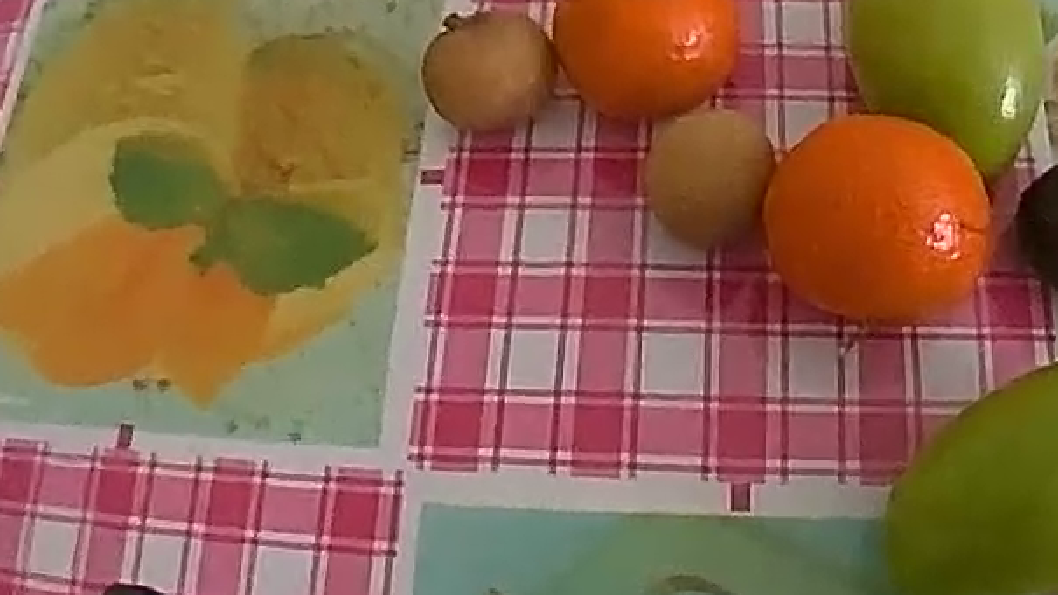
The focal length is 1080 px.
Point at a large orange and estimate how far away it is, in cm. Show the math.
Location: (875, 210)
Edges: (763, 218), (990, 218)
Span in pixels = 990 - 763 = 227 px
True span ≈ 3.9 cm
Depth = focal length · true span / span in pixels = 1080 · 3.9 / 227 = 18.6 cm
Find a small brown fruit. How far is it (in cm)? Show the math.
Location: (710, 163)
Edges: (682, 241), (728, 108)
Span in pixels = √((728 - 682)² + (241 - 108)²) = 141 px
True span ≈ 2.6 cm
Depth = focal length · true span / span in pixels = 1080 · 2.6 / 141 = 19.9 cm
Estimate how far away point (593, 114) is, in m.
0.223
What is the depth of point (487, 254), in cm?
21.1
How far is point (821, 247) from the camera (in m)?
0.176
